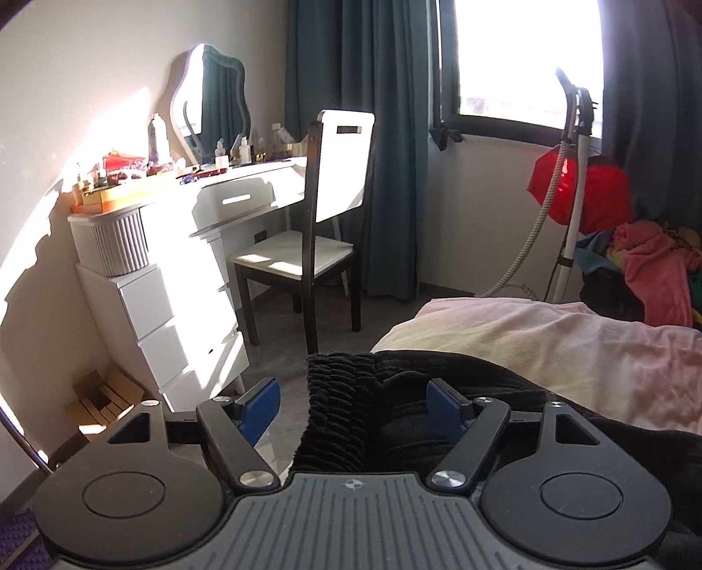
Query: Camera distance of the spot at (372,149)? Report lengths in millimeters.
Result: Approximately 1156 millimeters.
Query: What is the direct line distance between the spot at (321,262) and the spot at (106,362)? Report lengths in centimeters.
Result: Approximately 96.1 centimeters.
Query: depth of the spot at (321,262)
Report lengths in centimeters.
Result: Approximately 122.3 centimeters.
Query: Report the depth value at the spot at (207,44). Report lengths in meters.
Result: Approximately 0.974 meters.
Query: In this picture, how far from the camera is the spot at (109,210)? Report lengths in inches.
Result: Approximately 24.5 inches.
